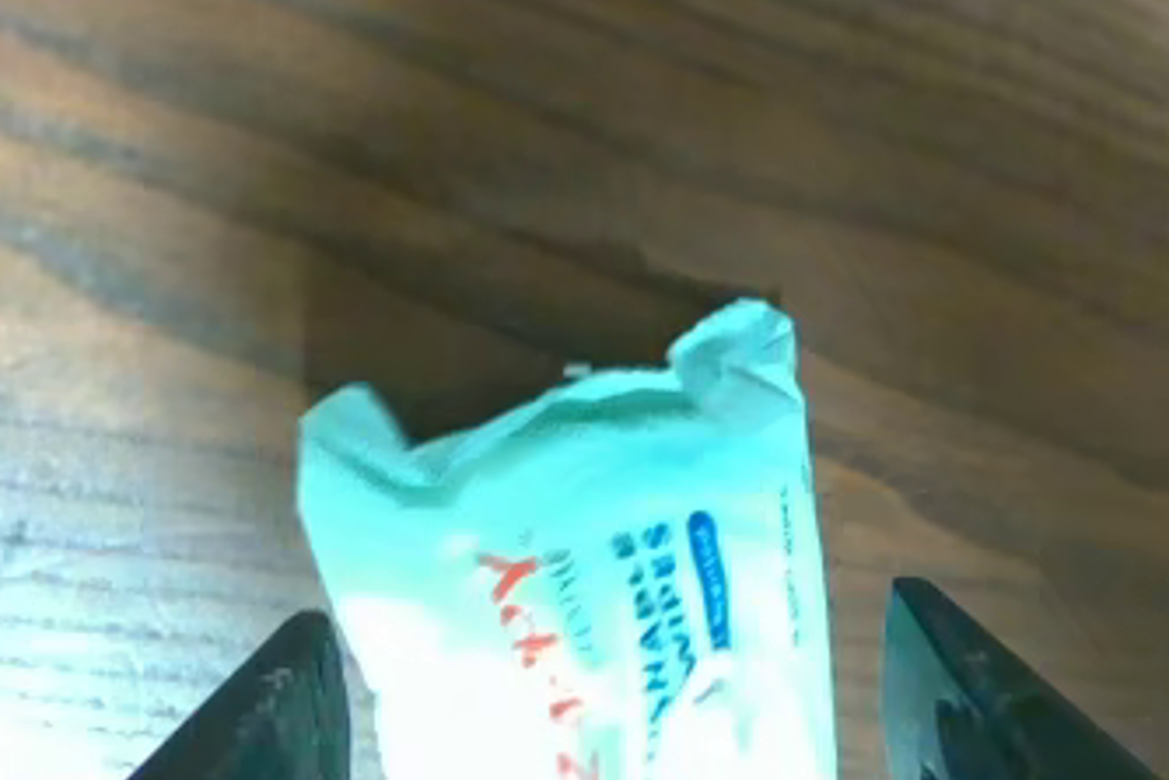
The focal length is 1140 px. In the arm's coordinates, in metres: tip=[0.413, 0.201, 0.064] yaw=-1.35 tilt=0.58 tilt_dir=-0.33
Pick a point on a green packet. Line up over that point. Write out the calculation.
Green packet: at (572, 564)
Going straight down, the gripper lands at: (467, 593)
Gap right in the picture ≈ 0.012 m
Gap up in the picture ≈ 0.003 m
Picture right, in the arm's axes = (cos(yaw), sin(yaw)) = (cos(-1.35), sin(-1.35)) = (0.219, -0.976)
Picture up, in the arm's axes = (-sin(yaw), cos(yaw)) = (0.976, 0.219)
Move = gap right · picture right + gap up · picture up = 0.012 · (0.219, -0.976) + 0.003 · (0.976, 0.219) = (0.006, -0.011) m
Goal = tip + move = (0.413, 0.201) + (0.006, -0.011) = (0.419, 0.190) m
Distance to move = √(0.006² + (-0.011)²) = 0.013 m
Lined up before moving (within 0.02 m)? 0.013 < 0.02, so yes
